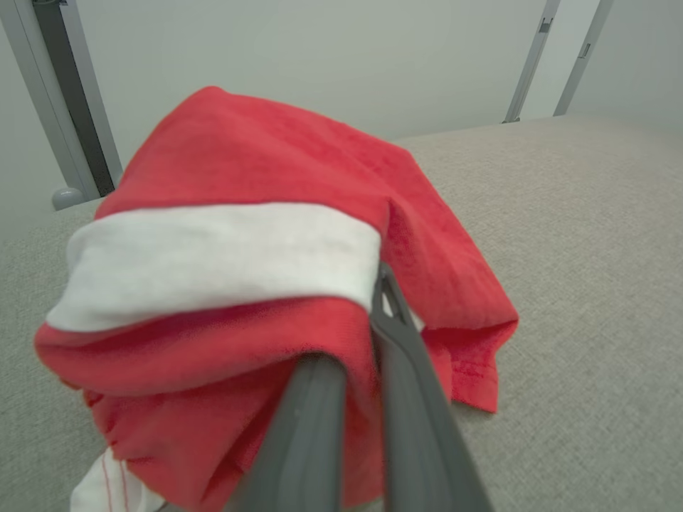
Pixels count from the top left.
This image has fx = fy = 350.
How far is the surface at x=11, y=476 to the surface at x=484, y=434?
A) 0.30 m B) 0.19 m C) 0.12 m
B
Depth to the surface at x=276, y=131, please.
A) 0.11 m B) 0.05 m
A
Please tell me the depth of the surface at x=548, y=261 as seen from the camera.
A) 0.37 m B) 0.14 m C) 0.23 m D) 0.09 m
C
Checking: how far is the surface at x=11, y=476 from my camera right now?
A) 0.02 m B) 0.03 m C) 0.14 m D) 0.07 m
C
